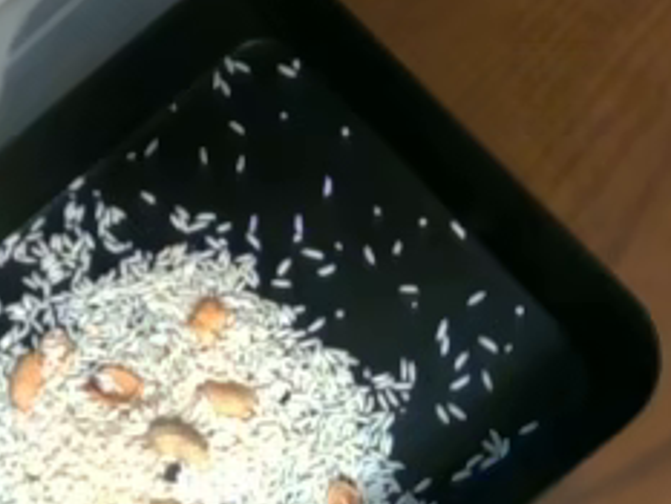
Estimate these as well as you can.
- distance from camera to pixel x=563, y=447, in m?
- 0.312 m
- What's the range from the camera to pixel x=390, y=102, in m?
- 0.321 m
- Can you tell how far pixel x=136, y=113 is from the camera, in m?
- 0.327 m
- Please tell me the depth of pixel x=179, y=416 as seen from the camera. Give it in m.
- 0.312 m
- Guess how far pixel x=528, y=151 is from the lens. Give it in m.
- 0.341 m
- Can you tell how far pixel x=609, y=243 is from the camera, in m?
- 0.335 m
